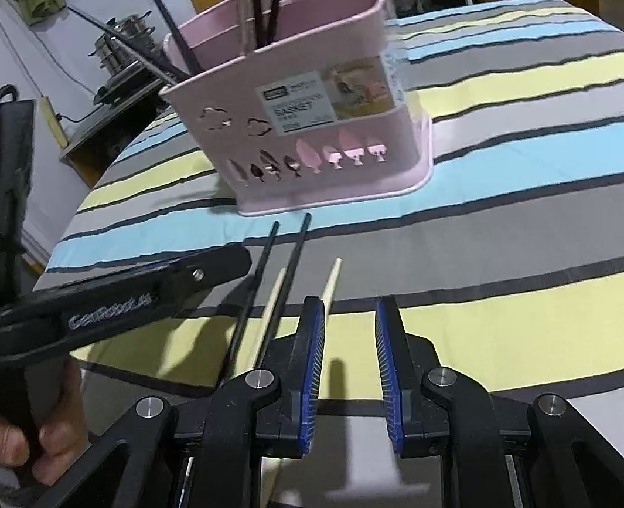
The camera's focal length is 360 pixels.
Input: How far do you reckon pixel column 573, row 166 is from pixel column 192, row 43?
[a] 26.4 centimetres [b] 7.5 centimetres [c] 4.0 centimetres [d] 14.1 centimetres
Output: a
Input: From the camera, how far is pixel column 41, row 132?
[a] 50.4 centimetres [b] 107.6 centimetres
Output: b
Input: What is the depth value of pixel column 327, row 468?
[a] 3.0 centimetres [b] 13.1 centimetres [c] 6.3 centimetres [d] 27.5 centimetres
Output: b
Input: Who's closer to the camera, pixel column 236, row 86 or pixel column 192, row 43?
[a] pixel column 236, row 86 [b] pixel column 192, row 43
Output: a
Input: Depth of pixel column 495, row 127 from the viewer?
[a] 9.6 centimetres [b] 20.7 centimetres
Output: b
